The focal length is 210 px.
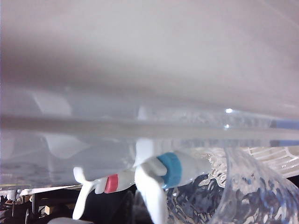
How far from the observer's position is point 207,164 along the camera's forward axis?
169 millimetres

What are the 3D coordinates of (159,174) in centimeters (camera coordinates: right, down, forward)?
(0.4, 4.1, 13.8)

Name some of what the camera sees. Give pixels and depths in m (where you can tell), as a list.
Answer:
- red-banded tap (111, 183): 0.223 m
- cold water outlet (171, 170)
- vertical switch (150, 196)
- dimpled mug (243, 191)

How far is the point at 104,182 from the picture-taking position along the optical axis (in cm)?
22.4

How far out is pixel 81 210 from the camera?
22.3 centimetres

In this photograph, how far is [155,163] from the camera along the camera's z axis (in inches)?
5.57

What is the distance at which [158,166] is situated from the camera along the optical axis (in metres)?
0.140

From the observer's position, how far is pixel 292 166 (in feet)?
0.839

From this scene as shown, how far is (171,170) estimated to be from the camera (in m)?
0.141

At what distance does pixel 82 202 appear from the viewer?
224 mm

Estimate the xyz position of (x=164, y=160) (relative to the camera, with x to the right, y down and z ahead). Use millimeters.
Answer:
(8, 34, 144)
